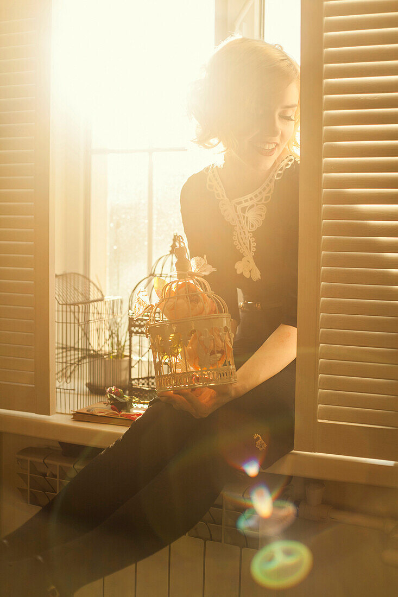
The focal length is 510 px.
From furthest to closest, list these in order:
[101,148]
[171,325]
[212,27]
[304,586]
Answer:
[101,148], [212,27], [304,586], [171,325]

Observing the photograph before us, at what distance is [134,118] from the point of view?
2.29 meters

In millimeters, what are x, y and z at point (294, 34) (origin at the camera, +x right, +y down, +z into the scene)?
(330, -912, 1743)

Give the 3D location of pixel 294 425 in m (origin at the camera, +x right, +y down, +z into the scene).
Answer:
(0.21, 0.28, 1.10)

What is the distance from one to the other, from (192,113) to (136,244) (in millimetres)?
1069

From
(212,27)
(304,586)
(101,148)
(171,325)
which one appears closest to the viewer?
(171,325)

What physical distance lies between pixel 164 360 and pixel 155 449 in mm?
182

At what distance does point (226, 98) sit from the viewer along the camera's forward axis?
4.11 feet

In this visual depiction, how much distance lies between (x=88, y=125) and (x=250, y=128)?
1366 millimetres

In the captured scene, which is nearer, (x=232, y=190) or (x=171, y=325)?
(x=171, y=325)

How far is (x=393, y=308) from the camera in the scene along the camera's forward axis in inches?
40.1

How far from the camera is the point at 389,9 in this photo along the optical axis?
99cm

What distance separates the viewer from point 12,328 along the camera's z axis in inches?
52.4

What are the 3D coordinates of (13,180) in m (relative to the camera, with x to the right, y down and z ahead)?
(-0.48, -0.31, 1.31)

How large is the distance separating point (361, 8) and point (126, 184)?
1515 millimetres

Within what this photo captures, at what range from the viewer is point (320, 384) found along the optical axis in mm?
1061

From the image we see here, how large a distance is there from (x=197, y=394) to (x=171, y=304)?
0.20m

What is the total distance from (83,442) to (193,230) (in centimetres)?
63

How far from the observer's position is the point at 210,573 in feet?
4.13

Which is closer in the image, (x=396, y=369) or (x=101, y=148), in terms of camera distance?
(x=396, y=369)

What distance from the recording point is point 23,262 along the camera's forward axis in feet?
4.31

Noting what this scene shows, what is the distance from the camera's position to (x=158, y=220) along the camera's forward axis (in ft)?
7.58

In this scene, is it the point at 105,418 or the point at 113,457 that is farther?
the point at 105,418
